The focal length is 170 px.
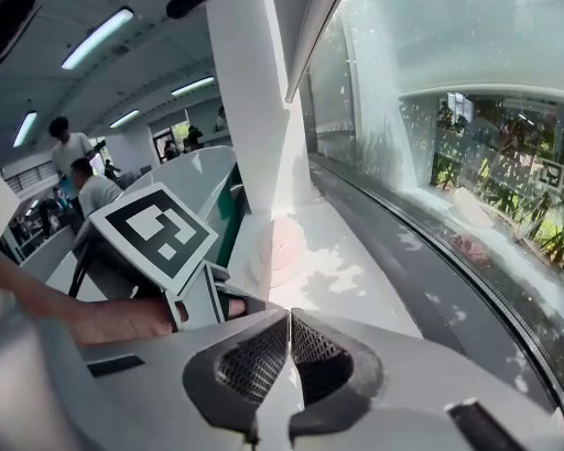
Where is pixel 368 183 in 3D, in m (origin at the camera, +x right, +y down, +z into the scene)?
(0.275, -0.136, 0.489)

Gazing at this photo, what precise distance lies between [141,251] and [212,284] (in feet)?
0.157

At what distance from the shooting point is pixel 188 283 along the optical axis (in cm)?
8.9

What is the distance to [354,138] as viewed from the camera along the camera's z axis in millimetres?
665

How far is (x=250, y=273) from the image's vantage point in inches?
12.29

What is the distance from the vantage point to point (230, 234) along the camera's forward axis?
470mm

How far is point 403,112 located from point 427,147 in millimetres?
162

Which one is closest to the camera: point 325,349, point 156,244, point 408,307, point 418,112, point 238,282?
point 325,349

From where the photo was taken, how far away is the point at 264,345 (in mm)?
76

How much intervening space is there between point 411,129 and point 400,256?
1.605 feet

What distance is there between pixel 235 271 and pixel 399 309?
0.960 ft

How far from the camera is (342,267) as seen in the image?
0.927 feet

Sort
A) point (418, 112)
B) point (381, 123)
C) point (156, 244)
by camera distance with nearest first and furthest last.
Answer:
point (156, 244)
point (418, 112)
point (381, 123)

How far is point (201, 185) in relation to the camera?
2.940 ft

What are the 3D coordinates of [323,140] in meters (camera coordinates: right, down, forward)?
(0.281, -0.589, 1.062)

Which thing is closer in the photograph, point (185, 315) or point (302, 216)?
point (185, 315)

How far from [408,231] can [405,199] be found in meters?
0.149

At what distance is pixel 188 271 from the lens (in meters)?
0.093

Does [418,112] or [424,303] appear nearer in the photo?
[424,303]

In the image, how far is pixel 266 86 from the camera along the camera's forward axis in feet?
1.214

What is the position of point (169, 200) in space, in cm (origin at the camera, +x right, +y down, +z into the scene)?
(-8.5, -1.9, 11.2)

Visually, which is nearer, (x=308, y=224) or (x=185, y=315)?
(x=185, y=315)

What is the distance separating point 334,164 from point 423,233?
65.0 centimetres
